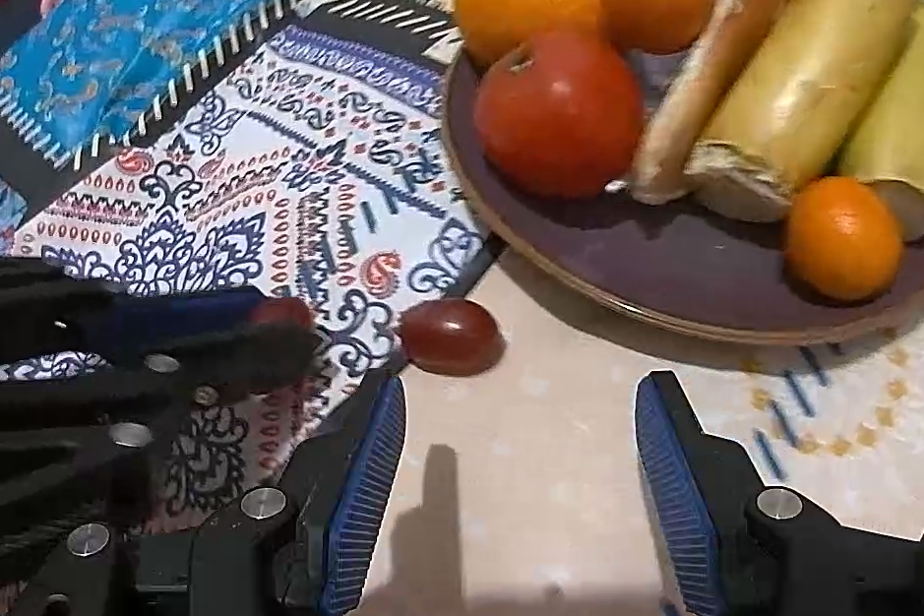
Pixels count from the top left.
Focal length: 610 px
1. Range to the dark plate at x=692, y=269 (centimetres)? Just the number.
16.9
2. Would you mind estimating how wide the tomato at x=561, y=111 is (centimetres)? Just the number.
4.7
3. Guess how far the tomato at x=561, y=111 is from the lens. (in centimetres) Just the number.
15.5
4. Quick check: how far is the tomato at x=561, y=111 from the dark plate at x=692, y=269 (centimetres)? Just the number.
5.8
